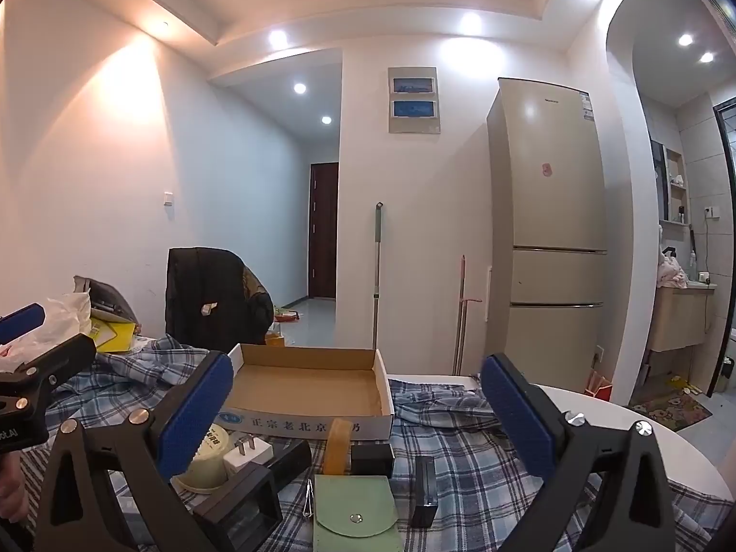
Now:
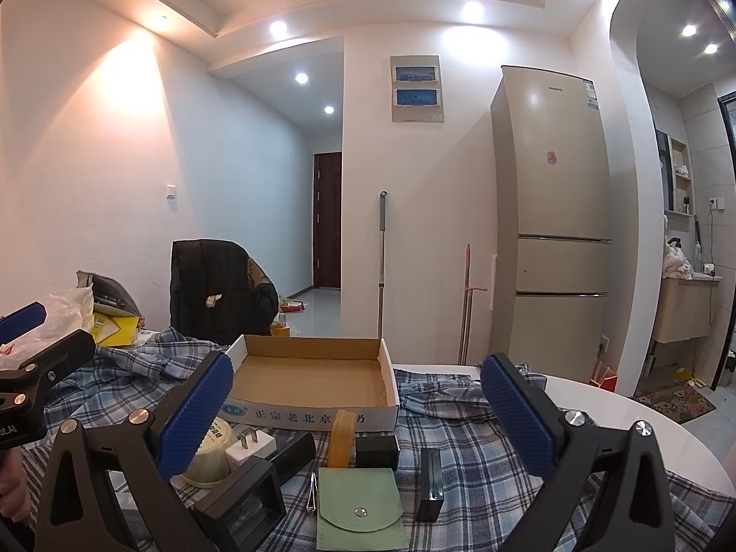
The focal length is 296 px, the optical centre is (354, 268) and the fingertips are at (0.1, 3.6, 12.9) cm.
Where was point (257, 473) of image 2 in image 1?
[254, 479]
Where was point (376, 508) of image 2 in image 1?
[371, 514]
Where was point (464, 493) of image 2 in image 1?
[458, 500]
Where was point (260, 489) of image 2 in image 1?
[258, 495]
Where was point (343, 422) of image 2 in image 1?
[338, 430]
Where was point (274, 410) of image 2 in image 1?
[270, 418]
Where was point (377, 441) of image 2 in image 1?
[372, 449]
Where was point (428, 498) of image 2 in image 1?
[423, 504]
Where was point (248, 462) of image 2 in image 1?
[246, 468]
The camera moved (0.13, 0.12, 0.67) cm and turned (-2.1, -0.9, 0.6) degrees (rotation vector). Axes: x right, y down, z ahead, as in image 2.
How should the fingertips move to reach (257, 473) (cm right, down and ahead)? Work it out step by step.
Match in image 1: (254, 479)
Lens distortion: too large to triangulate
Depth by eye ~ 15.7 cm
Right of the camera ~ -6.6 cm
Down from the camera ~ 13.9 cm
From the fingertips = (right, down, depth) - fingertips = (-6.6, 13.9, 15.7) - (0.1, 3.6, 12.9) = (-6.7, 10.3, 2.8) cm
Would the fingertips close on that exact spot? no
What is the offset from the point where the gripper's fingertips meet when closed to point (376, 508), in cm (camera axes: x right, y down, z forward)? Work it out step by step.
Match in image 1: (371, 514)
Lens distortion: too large to triangulate
Depth by eye ~ 18.3 cm
Right of the camera ~ 1.8 cm
Down from the camera ~ 19.8 cm
From the fingertips = (right, down, depth) - fingertips = (1.8, 19.8, 18.3) - (0.1, 3.6, 12.9) = (1.7, 16.2, 5.4) cm
Would the fingertips close on that exact spot? no
